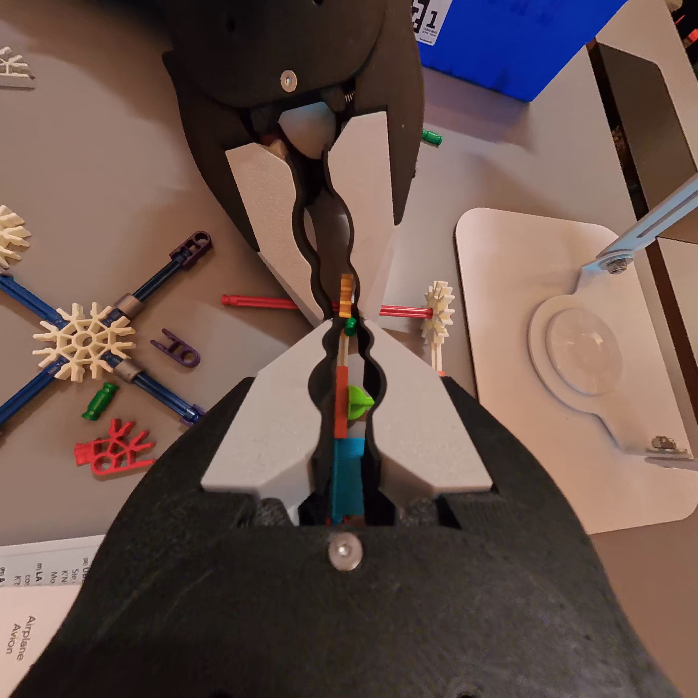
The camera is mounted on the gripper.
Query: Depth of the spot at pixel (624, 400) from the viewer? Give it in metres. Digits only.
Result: 0.207
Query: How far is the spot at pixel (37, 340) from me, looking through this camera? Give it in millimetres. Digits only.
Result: 133
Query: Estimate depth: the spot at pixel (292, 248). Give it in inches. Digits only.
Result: 5.4
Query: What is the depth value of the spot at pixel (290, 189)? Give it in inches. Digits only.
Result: 4.9
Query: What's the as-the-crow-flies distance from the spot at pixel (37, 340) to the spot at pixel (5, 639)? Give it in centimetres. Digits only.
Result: 11.1
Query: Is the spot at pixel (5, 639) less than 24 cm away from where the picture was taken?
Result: yes
